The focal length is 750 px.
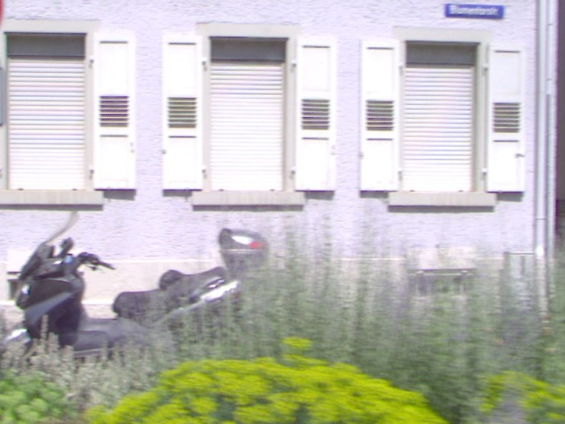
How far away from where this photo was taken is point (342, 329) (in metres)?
3.84

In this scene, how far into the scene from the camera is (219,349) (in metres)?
6.26

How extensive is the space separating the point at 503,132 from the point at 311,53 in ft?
8.93

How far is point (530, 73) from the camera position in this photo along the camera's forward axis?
10334 millimetres

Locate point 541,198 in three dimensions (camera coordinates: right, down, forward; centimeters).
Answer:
(335, -17, 1030)

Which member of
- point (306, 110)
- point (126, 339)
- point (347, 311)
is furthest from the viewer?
point (306, 110)

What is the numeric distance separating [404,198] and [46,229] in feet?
15.1

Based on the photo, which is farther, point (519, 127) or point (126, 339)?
point (519, 127)

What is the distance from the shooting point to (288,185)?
972 centimetres

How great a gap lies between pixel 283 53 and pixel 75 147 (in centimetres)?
293

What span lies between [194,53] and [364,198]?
2811mm

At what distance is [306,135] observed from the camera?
31.8 ft

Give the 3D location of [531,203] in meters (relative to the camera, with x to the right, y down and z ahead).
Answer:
(3.24, -0.10, 10.36)

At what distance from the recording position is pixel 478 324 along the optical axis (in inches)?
143

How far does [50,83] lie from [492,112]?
18.8 feet

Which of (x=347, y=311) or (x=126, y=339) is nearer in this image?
(x=347, y=311)

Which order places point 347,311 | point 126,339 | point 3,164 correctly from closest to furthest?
point 347,311
point 126,339
point 3,164

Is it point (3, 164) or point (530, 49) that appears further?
point (530, 49)

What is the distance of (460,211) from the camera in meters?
10.2

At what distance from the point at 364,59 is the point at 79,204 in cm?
405

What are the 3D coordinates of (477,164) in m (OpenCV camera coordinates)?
(2.54, -0.59, 10.33)

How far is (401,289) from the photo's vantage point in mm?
3732

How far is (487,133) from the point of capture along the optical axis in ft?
33.5
